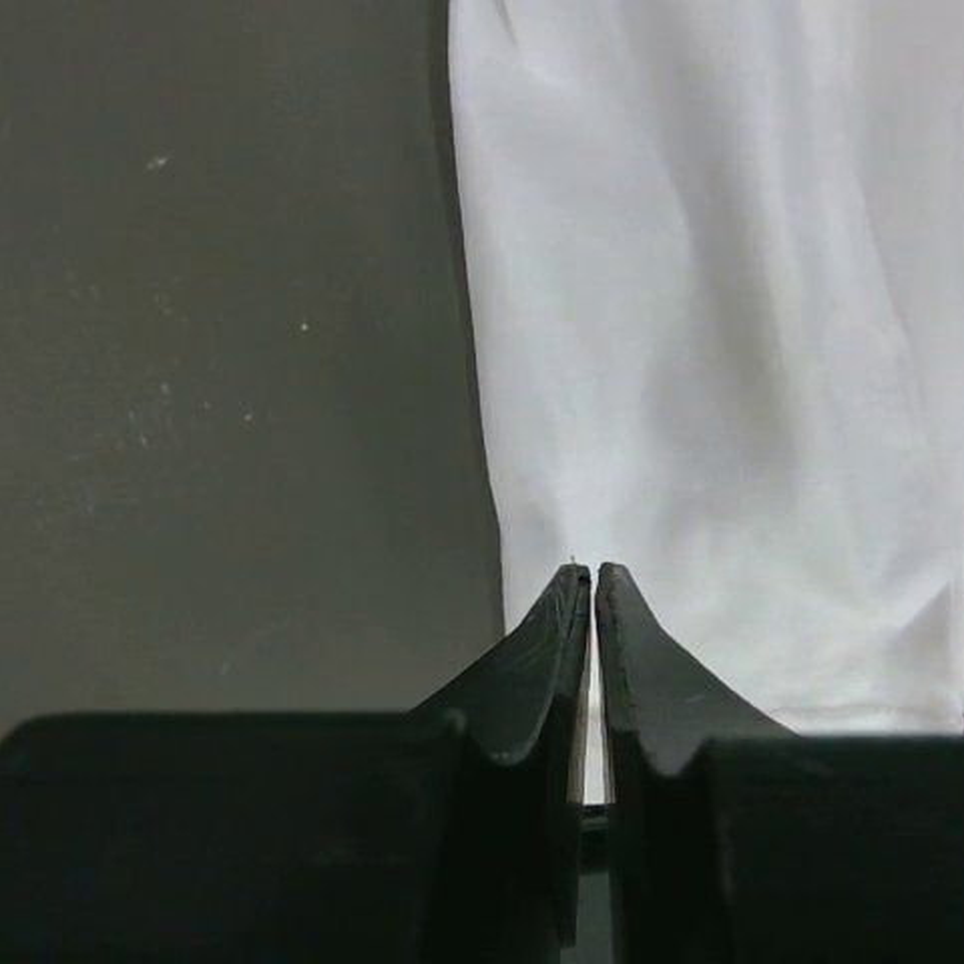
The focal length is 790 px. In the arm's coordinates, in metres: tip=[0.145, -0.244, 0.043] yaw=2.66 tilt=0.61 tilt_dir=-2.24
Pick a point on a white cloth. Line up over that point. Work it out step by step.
White cloth: at (846, 280)
Going straight down, the gripper lands at: (577, 536)
Error right in the image: about 0.054 m
Error up in the image: about 0.056 m
Image right, in the arm's axes = (cos(yaw), sin(yaw)) = (cos(2.66), sin(2.66)) = (-0.886, 0.463)
Image up, in the arm's axes = (-sin(yaw), cos(yaw)) = (-0.463, -0.886)
Move = error right * image right + error up * image up = 0.054 * (-0.886, 0.463) + 0.056 * (-0.463, -0.886) = (-0.074, -0.025) m
New position = tip + move = (0.145, -0.244) + (-0.074, -0.025) = (0.071, -0.269) m
Length of the move = sqrt((-0.074)^2 + (-0.025)^2) = 0.078 m
Lined up to begin with (within 0.02 m)? 0.078 >= 0.02, so no
